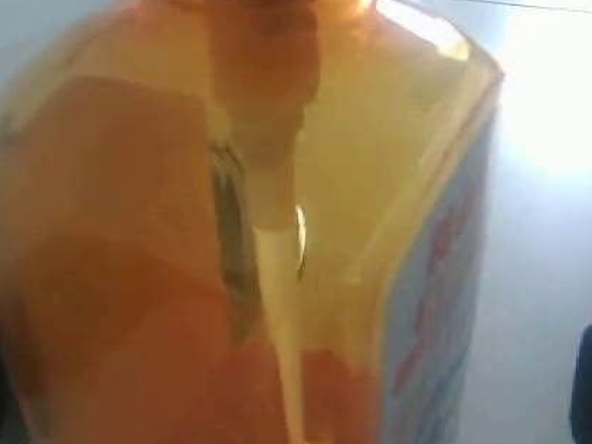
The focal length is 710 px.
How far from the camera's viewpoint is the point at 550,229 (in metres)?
0.414

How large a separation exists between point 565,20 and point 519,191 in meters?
0.351

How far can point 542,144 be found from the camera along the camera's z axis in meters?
0.501

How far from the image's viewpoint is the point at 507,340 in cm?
33.9

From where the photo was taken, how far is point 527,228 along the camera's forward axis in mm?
416

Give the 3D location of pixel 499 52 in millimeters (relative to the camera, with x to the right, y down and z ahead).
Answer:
(187, -156, 648)

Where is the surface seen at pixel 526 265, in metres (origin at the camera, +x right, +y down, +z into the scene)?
(0.125, 0.024, 0.386)

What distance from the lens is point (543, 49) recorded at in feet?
2.136

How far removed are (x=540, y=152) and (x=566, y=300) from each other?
0.521ft

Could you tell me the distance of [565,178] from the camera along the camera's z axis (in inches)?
18.19

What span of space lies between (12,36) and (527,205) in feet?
1.614

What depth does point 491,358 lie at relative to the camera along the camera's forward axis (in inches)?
13.02

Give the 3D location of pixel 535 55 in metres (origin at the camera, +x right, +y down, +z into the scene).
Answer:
(0.217, -0.151, 0.641)

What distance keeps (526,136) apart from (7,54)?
454 millimetres

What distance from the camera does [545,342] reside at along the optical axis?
1.112ft

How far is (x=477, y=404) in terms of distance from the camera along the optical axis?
30.9cm

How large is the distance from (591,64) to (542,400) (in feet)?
1.349
